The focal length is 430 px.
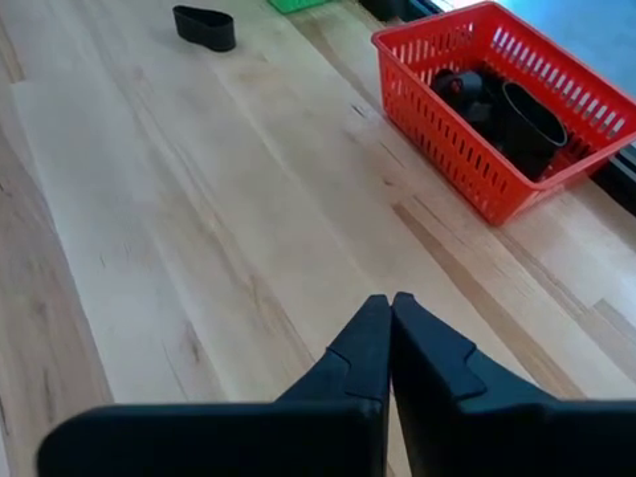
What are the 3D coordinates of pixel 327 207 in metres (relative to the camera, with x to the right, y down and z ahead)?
(0.007, -0.019, 0.269)

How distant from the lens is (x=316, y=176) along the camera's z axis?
11.14 inches

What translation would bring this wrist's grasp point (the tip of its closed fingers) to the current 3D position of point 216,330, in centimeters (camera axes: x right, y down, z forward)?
(-7.1, 2.8, 11.5)

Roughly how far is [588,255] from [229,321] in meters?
0.216

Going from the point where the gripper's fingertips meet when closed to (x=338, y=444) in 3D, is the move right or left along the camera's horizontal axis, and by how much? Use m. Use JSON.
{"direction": "left", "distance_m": 0.018}

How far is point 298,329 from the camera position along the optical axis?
0.224 m

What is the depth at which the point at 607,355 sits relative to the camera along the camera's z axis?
21.6 centimetres

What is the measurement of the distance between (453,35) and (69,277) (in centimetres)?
29.5

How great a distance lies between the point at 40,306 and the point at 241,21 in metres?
0.282

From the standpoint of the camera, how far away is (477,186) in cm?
25.2

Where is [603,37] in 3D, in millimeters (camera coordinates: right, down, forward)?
(1358, -956, 1924)

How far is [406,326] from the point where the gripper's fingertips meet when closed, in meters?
0.027

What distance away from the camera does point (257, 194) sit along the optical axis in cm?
27.4

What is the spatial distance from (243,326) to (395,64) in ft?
0.593

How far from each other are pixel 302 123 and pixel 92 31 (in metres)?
0.203

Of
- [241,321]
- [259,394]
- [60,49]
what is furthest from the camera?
[60,49]

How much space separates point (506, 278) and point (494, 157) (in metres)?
0.072

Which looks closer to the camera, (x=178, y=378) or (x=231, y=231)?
(x=178, y=378)

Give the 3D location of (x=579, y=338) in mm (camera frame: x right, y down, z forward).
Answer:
(142, 54, 222)

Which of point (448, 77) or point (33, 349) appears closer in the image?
point (33, 349)

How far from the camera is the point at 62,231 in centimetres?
25.5

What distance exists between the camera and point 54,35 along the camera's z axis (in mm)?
362

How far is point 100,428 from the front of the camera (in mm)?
35

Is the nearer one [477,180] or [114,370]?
[114,370]

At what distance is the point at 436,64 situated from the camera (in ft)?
1.036

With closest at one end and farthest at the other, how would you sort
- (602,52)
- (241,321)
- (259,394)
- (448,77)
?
(259,394) → (241,321) → (448,77) → (602,52)

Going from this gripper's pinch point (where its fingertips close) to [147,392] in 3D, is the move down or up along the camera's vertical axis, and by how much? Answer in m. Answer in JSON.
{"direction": "down", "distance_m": 0.053}
